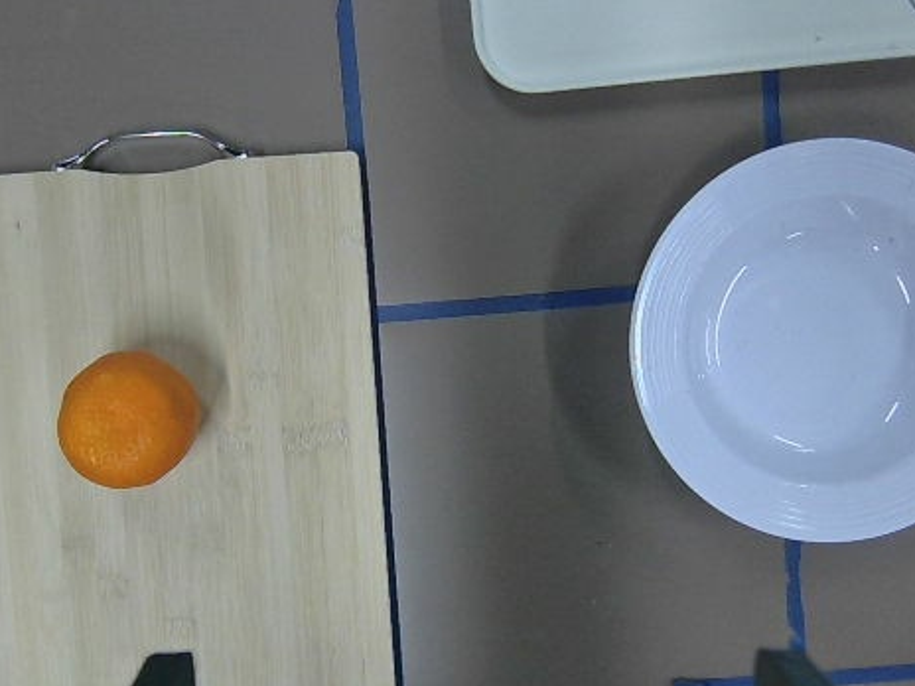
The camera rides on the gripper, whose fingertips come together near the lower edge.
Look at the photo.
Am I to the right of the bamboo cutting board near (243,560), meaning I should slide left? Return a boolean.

true

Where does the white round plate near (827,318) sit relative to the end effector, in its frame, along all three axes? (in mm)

right 235 mm / up 32 mm / forward 378 mm

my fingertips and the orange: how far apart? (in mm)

340 mm

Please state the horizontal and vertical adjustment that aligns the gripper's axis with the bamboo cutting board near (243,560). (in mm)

left 105 mm / down 112 mm

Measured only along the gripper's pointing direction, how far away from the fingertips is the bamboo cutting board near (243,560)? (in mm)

369 mm

